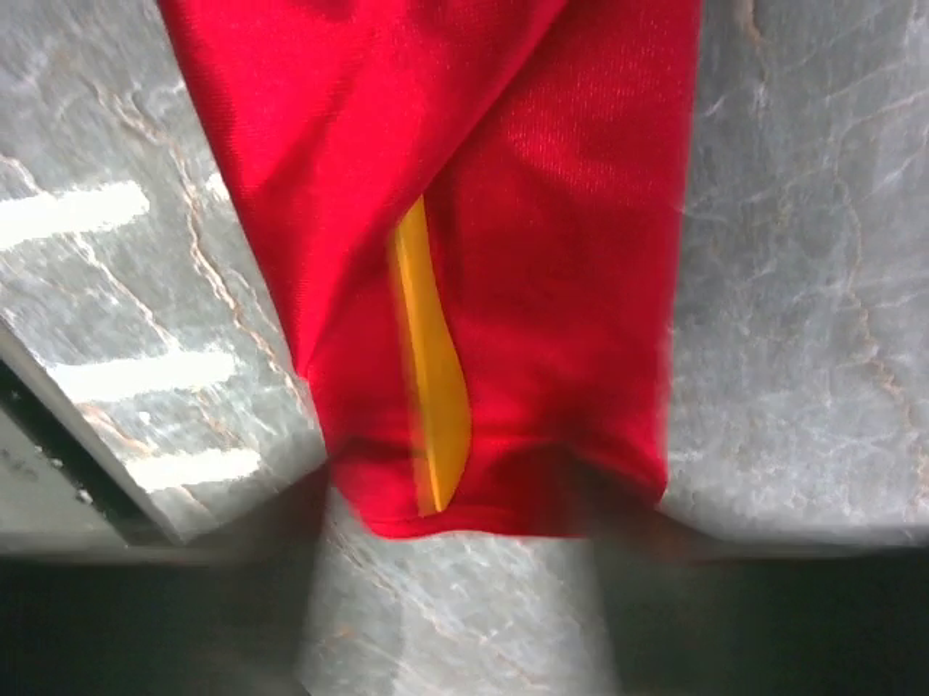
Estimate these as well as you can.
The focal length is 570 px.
Looking down the gripper's axis, the fingertips are behind the red cloth at (537,115) by 0.02 meters.
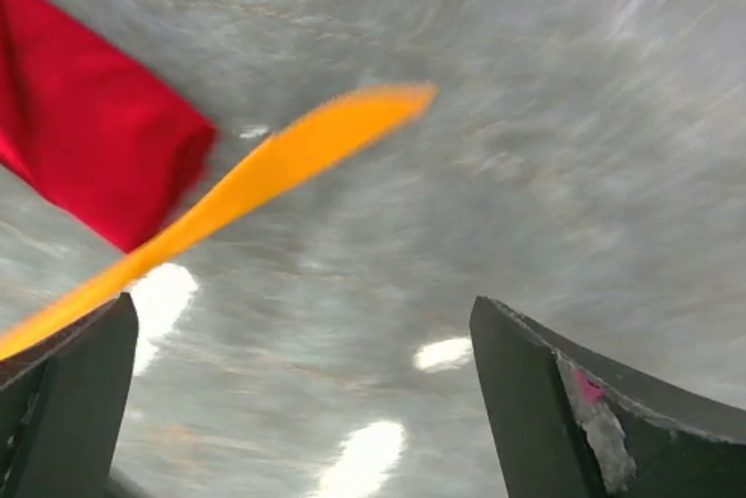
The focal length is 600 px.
Looking down the gripper's axis, the fingertips are behind the red cloth at (25,81) by 0.18 meters.
